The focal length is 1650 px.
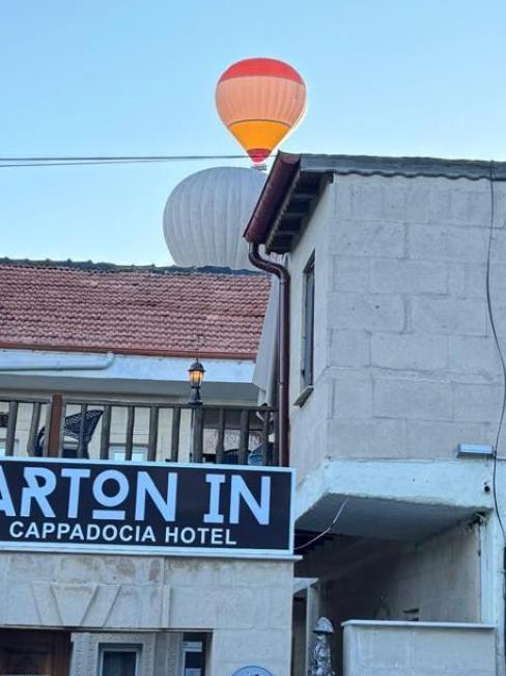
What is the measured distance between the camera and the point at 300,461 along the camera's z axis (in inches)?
655

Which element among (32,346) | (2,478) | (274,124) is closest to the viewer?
(2,478)

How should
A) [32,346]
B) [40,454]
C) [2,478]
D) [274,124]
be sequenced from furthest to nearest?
[274,124] > [32,346] > [40,454] > [2,478]

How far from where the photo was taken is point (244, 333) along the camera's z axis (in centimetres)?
2570

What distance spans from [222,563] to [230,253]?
18.4 m

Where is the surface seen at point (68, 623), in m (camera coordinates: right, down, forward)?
(-1.51, 2.33, 14.08)

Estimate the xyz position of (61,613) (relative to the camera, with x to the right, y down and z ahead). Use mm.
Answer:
(-1566, 2245, 14084)

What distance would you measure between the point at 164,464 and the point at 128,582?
101 cm

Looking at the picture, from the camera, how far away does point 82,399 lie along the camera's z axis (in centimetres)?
2490

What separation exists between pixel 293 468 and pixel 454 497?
199 cm

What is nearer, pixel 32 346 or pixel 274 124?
pixel 32 346

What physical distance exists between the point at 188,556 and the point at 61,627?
118cm

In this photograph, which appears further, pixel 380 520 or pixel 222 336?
pixel 222 336

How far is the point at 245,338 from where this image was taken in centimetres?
2555

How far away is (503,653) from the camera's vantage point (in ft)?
47.2

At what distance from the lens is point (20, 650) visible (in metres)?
14.5

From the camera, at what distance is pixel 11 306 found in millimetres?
25383

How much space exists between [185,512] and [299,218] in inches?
160

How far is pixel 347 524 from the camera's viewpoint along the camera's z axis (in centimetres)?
1633

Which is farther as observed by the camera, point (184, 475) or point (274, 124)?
point (274, 124)

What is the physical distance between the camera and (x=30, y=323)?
25.0 m

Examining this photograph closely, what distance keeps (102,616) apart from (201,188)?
63.9 feet

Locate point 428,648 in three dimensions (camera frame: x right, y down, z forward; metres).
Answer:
(1.49, 2.60, 14.21)
